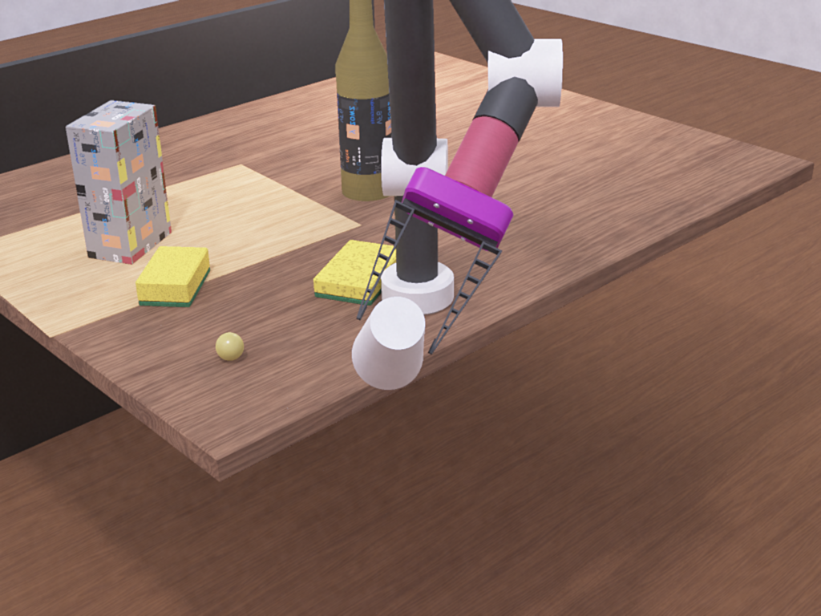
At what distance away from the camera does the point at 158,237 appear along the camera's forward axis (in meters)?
1.55

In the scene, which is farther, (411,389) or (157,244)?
(411,389)

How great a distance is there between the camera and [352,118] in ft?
5.27

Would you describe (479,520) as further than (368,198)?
Yes

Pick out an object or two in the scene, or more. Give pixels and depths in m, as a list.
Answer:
- box [119,180]: 1.443 m
- cup [390,344]: 1.005 m

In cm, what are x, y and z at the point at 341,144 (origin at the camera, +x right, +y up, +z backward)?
(-9.7, 22.8, -164.6)

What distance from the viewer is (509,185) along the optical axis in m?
1.70

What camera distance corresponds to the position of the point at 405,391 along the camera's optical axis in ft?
7.68

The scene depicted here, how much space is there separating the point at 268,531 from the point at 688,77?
266.1 cm

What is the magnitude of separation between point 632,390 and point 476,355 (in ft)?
1.09

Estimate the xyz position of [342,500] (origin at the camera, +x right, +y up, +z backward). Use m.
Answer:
(-0.117, -0.334, -2.041)

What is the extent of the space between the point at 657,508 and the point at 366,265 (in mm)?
844

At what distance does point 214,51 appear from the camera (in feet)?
7.13

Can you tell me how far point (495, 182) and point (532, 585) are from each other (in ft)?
3.05

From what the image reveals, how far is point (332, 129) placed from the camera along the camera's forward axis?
192.1cm

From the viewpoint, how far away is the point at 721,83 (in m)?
3.99

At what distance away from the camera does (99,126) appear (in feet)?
4.69

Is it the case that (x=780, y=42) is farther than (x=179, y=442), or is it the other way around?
(x=780, y=42)
